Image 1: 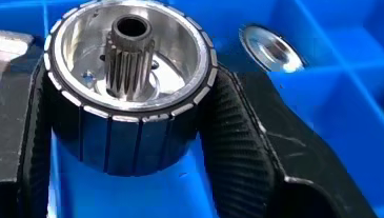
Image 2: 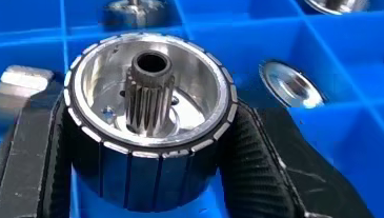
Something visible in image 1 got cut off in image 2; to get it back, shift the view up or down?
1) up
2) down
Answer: 2) down
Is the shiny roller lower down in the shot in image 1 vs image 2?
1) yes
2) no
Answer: 2) no
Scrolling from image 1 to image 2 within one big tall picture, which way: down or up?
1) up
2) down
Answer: 1) up
